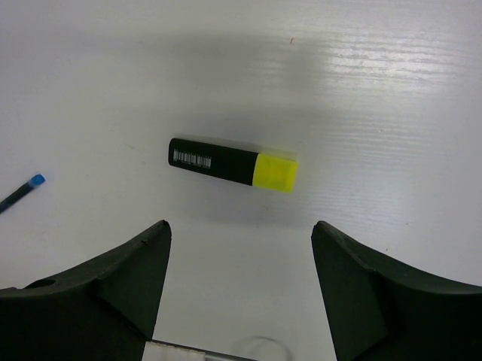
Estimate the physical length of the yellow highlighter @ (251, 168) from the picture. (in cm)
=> 10.3 cm.
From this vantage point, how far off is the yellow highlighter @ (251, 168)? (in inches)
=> 9.0 in.
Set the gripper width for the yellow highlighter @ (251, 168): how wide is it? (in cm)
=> 2.5 cm.
